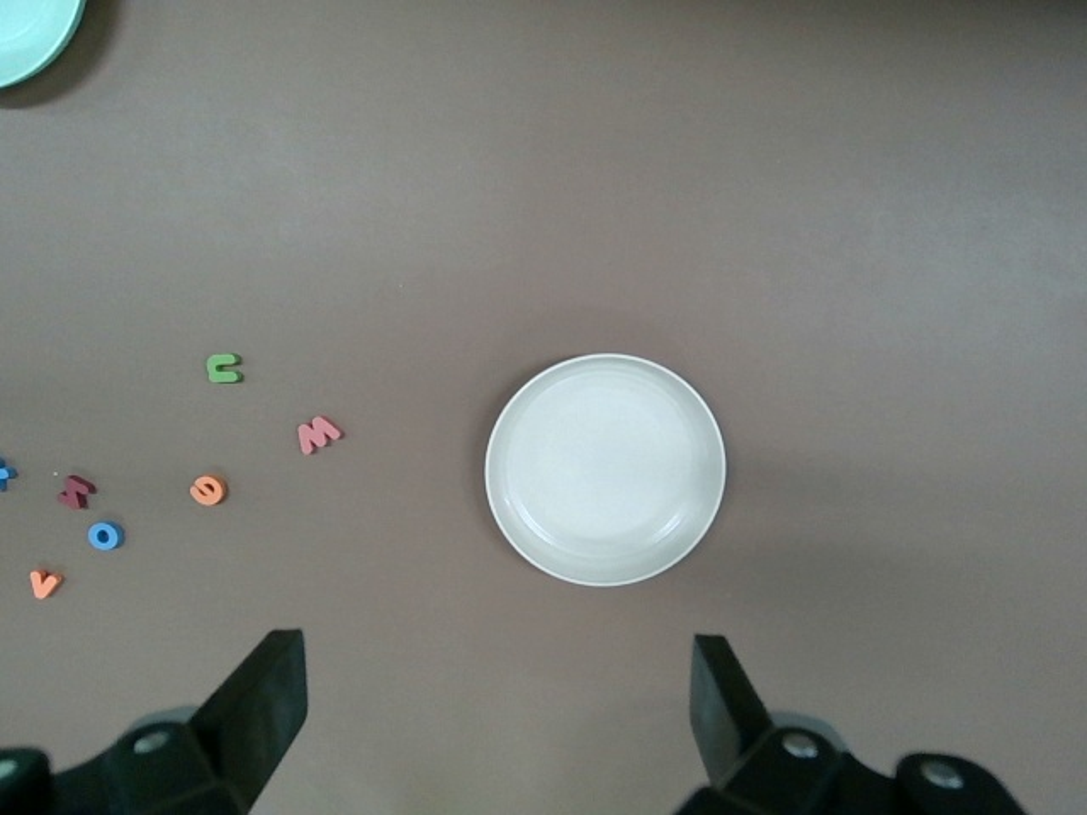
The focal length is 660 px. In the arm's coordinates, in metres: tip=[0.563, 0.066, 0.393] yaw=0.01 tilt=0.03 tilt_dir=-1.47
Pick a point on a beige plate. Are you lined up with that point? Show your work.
Beige plate: at (605, 471)
Where the gripper would land: (528, 413)
Error right in the picture: about 0.063 m
Error up in the picture: about -0.052 m
Picture right, in the arm's axes = (cos(yaw), sin(yaw)) = (cos(0.01), sin(0.01)) = (1.000, 0.010)
Picture up, in the arm's axes = (-sin(yaw), cos(yaw)) = (-0.010, 1.000)
Move = error right * picture right + error up * picture up = 0.063 * (1.000, 0.010) + (-0.052) * (-0.010, 1.000) = (0.064, -0.051) m
Target = tip + move = (0.563, 0.066) + (0.064, -0.051) = (0.627, 0.015) m
Length of the move = sqrt(0.064^2 + (-0.051)^2) = 0.082 m
Lined up (within 0.02 m)? 0.082 >= 0.02, so no
